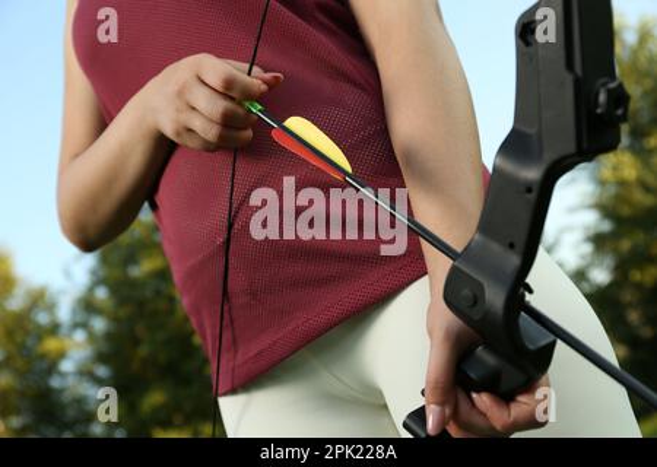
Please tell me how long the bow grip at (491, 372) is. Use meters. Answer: 0.132 m
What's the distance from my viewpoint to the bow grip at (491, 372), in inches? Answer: 42.2 in
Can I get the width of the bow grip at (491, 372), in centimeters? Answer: 4.7 cm
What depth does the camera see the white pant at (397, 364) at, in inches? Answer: 48.2 in
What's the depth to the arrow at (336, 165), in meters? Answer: 1.128 m
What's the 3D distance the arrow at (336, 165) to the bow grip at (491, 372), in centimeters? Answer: 20.7 cm
